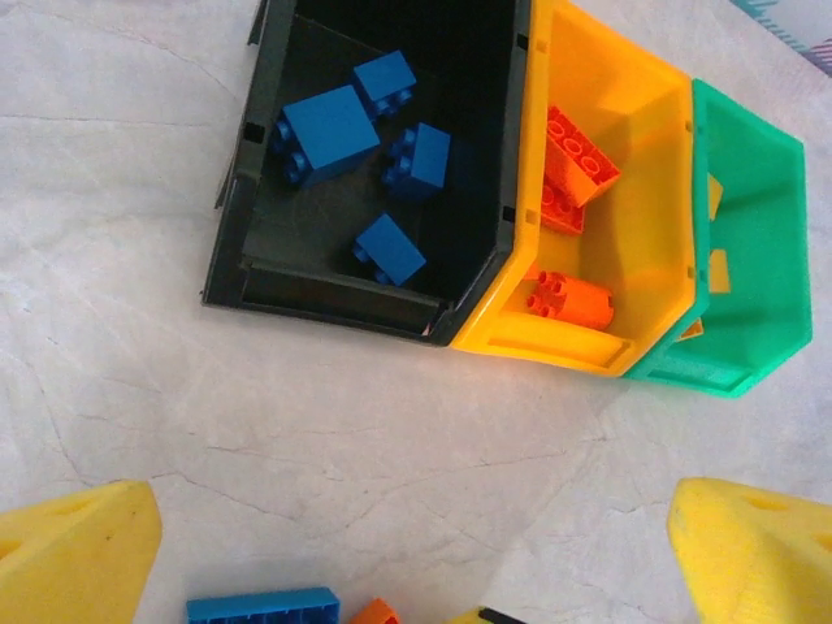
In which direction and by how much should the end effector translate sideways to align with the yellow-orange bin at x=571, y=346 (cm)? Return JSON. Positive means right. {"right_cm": 9.0}
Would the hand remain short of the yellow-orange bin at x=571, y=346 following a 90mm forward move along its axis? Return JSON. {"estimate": true}
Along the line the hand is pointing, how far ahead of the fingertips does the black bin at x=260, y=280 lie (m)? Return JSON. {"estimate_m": 0.130}
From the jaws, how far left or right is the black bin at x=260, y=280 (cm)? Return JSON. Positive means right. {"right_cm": -6.2}
